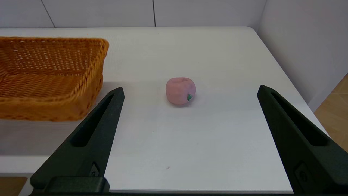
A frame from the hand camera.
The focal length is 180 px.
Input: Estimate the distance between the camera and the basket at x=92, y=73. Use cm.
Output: Looks like 32.9 centimetres.
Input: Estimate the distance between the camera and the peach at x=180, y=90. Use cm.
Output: Looks like 36.0 centimetres.
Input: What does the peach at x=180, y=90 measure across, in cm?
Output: It measures about 6.4 centimetres.
